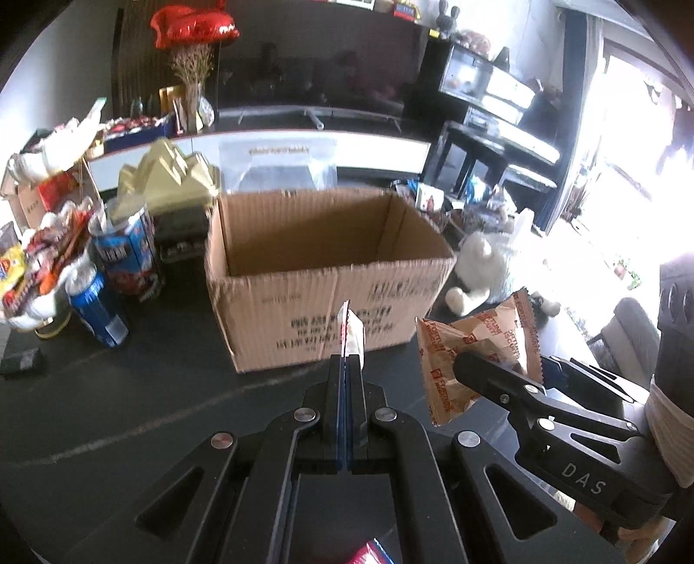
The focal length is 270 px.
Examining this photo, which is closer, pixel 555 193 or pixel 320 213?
pixel 320 213

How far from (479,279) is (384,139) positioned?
116.2 cm

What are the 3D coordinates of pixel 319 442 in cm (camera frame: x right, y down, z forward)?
(-0.7, 4.6, 7.4)

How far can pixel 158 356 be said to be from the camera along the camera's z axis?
0.278m

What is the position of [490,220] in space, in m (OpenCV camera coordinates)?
(0.327, -0.166, 0.516)

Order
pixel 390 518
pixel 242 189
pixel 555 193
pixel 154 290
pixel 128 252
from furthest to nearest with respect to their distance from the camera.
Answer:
pixel 555 193, pixel 242 189, pixel 154 290, pixel 128 252, pixel 390 518

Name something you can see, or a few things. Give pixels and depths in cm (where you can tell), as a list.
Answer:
- thin clear snack packet (350, 332)
- open cardboard box (321, 277): 20.5 cm
- box stand blue cans (98, 308)
- bag (477, 342): 13.1 cm

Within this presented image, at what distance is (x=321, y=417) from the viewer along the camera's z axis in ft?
0.271

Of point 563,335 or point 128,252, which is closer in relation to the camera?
point 128,252

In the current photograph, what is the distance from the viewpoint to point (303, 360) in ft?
0.993

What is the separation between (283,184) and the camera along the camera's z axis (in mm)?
432

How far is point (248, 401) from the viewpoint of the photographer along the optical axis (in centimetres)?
27.2

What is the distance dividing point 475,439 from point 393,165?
5.201ft

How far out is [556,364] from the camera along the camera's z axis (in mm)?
122

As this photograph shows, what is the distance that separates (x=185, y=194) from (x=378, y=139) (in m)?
1.205

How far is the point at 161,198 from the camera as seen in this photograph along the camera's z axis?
0.330 metres

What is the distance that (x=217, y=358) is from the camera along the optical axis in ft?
0.981

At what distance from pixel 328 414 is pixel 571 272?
7.591ft
